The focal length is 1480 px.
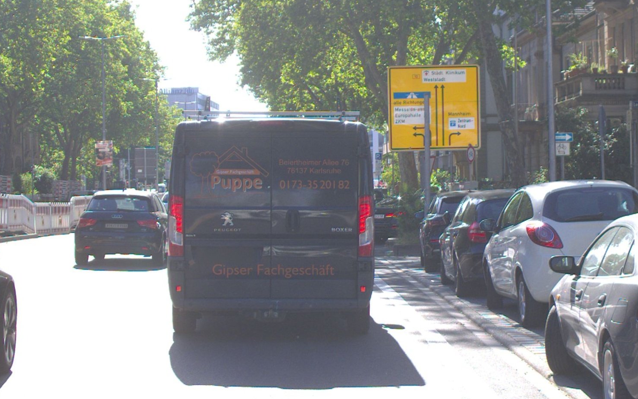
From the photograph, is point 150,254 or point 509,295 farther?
point 150,254

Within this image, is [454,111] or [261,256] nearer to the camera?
[261,256]

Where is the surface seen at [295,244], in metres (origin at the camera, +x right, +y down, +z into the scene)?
(-0.23, 0.42, 13.92)

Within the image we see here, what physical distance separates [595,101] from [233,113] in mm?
42480

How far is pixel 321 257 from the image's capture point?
13.9 metres

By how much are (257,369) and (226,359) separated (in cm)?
74

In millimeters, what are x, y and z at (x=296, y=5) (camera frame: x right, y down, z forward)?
(-882, -7566, 57955)

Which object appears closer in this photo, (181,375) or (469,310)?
(181,375)

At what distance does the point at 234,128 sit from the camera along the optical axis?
546 inches

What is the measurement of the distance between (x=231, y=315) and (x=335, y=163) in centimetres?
173

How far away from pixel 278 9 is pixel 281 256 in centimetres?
4834

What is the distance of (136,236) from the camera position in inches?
1071

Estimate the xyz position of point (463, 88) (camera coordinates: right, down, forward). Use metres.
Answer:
(5.32, -4.06, 54.24)

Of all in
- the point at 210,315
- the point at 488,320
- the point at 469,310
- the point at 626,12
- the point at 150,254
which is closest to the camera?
the point at 210,315

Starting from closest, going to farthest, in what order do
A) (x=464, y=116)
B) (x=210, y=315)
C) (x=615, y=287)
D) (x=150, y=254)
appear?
1. (x=615, y=287)
2. (x=210, y=315)
3. (x=150, y=254)
4. (x=464, y=116)

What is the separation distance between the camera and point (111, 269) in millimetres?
26203

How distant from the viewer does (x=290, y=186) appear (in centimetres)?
1390

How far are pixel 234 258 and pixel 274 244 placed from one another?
405 mm

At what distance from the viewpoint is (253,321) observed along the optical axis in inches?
582

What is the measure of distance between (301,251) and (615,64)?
50.9m

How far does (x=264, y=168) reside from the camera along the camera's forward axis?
45.7ft

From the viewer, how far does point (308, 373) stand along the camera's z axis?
12.1 meters

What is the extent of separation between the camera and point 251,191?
13.9m
